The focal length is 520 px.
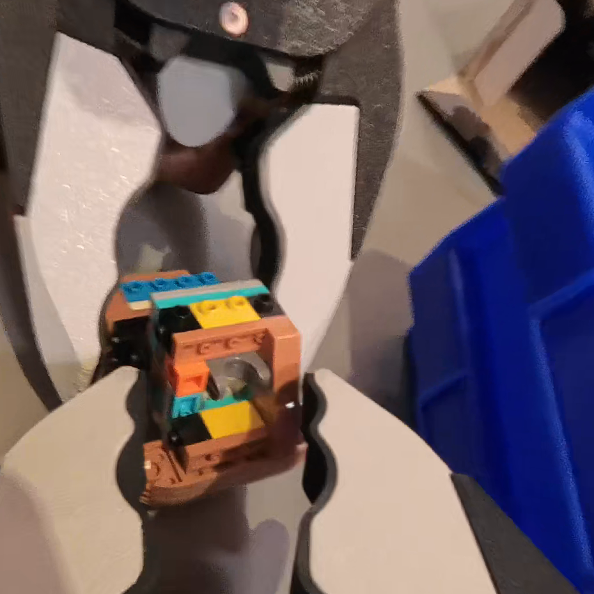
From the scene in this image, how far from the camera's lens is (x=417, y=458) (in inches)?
3.81

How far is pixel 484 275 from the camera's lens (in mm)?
207

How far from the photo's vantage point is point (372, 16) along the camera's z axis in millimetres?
157

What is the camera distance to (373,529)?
0.256ft

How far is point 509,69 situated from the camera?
41.5 cm

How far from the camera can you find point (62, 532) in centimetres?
6.9

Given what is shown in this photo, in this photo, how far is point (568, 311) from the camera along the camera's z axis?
0.503 feet
